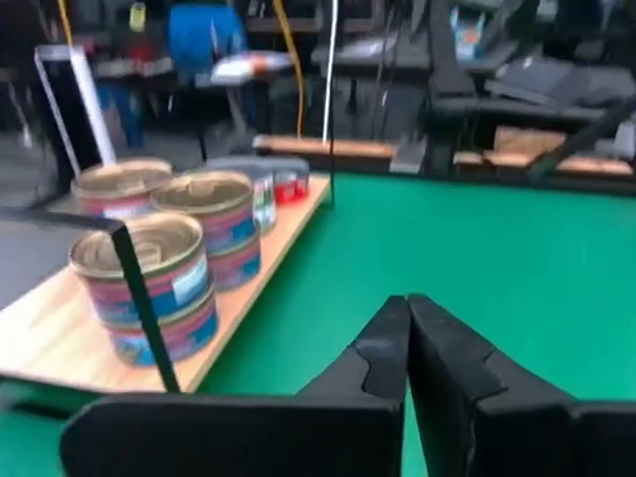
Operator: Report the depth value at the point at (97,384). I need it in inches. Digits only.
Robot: 12.1
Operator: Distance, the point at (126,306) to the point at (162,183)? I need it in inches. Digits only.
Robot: 5.8
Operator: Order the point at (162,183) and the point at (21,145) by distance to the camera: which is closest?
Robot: point at (162,183)
